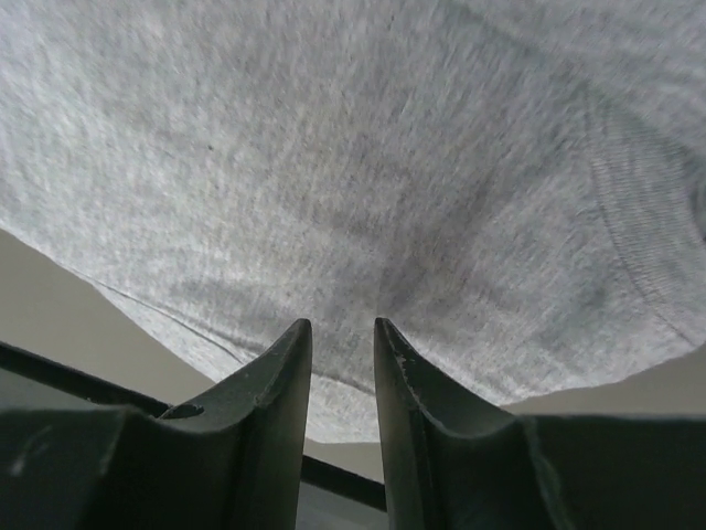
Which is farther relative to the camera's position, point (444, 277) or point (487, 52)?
point (444, 277)

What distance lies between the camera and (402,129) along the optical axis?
4.33 inches

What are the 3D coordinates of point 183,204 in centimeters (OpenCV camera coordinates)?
(-5.8, -2.2, 14.7)

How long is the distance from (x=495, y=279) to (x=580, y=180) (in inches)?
1.55

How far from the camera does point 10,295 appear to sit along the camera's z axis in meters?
0.225

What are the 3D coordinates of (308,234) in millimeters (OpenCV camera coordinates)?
(-15, -11, 141)

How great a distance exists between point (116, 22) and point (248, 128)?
0.136ft

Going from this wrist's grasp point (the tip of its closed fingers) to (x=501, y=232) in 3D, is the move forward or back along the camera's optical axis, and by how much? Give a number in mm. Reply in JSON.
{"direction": "back", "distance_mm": 27}

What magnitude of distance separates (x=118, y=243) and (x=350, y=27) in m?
0.125

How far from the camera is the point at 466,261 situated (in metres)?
0.132

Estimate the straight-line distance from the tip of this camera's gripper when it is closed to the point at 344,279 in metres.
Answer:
0.016

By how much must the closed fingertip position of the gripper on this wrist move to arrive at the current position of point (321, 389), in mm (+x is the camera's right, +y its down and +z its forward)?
(-11, 37, 54)

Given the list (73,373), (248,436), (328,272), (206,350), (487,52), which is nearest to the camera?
(248,436)

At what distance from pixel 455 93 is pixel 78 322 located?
0.220 m

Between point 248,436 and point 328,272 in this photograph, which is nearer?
point 248,436

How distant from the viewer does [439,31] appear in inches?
3.66

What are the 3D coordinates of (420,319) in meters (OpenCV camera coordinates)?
(0.024, 0.018, 0.154)

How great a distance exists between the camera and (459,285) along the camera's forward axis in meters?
0.139

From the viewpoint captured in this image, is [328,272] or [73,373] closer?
[328,272]

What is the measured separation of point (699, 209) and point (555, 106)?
0.045 meters

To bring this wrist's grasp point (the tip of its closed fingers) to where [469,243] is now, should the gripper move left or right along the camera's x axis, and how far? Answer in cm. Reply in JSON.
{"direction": "right", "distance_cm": 3.8}

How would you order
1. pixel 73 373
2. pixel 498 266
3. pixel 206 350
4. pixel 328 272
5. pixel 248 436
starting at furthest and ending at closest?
pixel 73 373 > pixel 206 350 > pixel 328 272 > pixel 498 266 > pixel 248 436

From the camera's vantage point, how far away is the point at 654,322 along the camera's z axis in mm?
129

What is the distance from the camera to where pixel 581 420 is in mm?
34

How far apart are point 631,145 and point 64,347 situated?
28.8 centimetres

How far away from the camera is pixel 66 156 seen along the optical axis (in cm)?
14.6

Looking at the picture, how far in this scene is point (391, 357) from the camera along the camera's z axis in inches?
4.20
